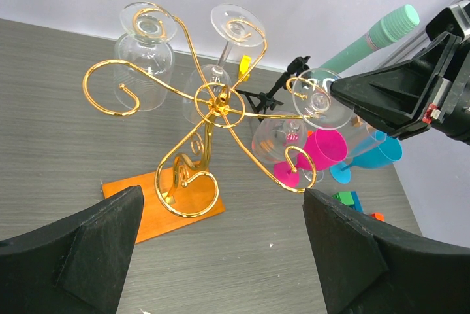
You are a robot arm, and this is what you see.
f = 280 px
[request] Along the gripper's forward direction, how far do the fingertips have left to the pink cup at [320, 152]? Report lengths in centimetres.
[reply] 28.1
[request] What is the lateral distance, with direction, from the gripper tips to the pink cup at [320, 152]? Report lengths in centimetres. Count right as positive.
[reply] +18.7
